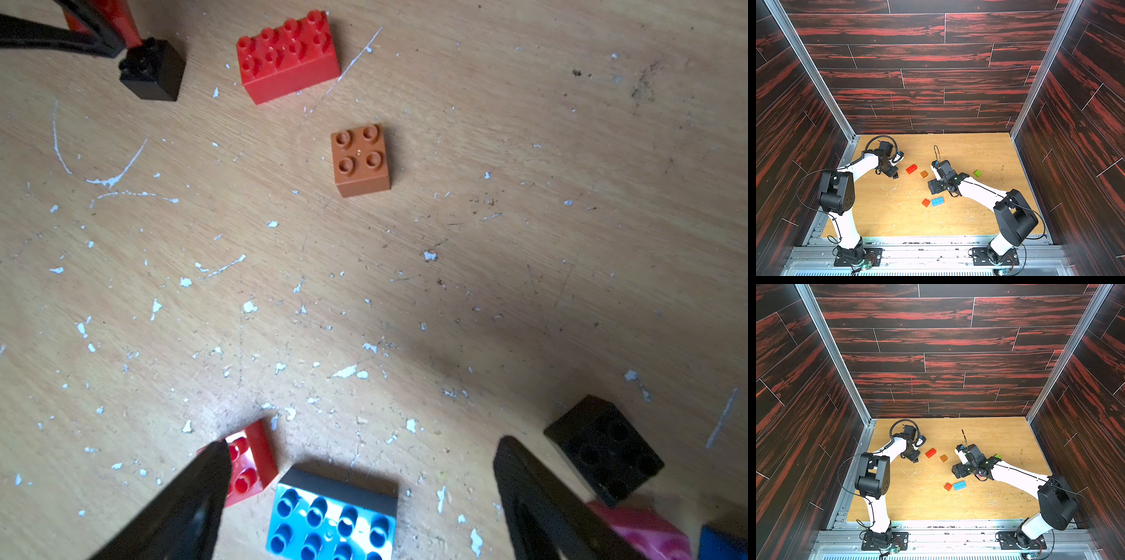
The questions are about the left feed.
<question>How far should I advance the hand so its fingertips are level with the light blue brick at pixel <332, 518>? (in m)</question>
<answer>0.028 meters</answer>
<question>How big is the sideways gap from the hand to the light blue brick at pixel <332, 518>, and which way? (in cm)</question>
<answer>left: 1.2 centimeters</answer>
